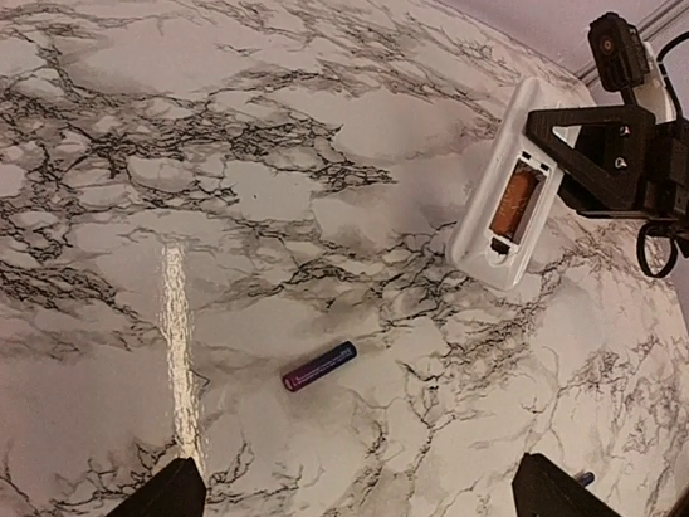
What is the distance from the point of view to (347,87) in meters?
0.33

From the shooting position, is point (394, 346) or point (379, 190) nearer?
point (394, 346)

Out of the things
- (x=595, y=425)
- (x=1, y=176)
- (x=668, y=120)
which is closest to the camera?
(x=1, y=176)

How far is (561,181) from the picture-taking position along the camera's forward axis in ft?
0.76

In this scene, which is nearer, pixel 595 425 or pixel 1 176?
pixel 1 176

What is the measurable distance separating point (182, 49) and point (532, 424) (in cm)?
37.5

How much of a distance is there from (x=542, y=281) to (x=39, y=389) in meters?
0.38

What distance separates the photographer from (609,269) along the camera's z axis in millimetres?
433

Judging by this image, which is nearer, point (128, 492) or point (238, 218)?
point (128, 492)

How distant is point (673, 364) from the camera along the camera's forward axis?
452mm

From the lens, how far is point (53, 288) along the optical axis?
6.77 inches

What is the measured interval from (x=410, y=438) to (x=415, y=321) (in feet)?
0.24

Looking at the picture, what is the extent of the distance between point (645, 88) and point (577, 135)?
0.07m

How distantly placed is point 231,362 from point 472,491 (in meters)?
0.17

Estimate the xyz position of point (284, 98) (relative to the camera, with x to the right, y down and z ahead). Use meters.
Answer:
(-0.043, -0.115, 0.289)

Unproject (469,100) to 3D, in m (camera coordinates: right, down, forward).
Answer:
(0.131, -0.168, 0.414)

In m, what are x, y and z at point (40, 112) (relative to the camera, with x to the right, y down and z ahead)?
(-0.180, -0.086, 0.197)

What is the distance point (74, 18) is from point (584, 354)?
1.660 feet

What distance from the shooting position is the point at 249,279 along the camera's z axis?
225 mm

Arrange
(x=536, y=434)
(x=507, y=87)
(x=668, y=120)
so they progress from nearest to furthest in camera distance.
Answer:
(x=668, y=120) → (x=536, y=434) → (x=507, y=87)

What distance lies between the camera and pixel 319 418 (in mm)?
212

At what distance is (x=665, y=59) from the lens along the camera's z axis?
577 mm

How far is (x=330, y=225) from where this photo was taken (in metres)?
0.26
